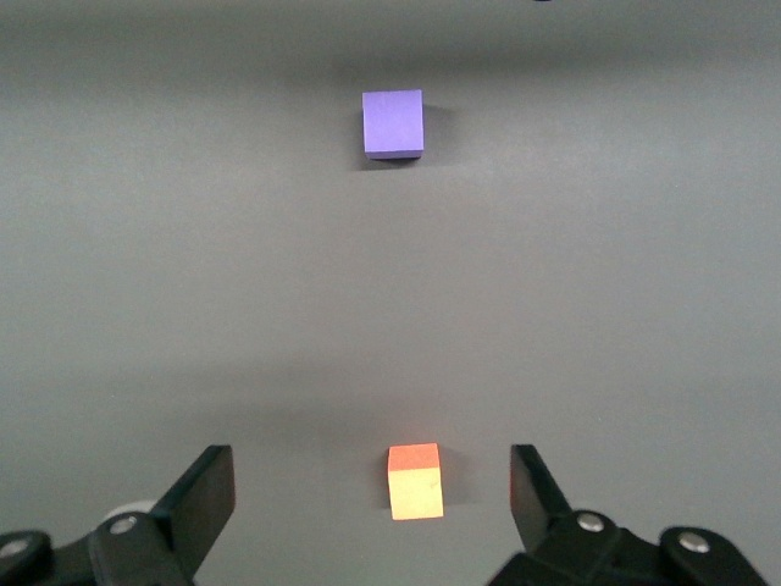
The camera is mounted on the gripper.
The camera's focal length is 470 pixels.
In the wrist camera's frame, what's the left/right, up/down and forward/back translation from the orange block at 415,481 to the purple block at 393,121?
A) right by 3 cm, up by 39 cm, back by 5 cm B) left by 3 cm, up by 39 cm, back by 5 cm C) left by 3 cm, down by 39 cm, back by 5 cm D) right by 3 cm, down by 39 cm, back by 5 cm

B

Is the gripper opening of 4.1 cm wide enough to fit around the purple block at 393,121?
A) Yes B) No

B

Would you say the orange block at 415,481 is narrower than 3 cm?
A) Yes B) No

B

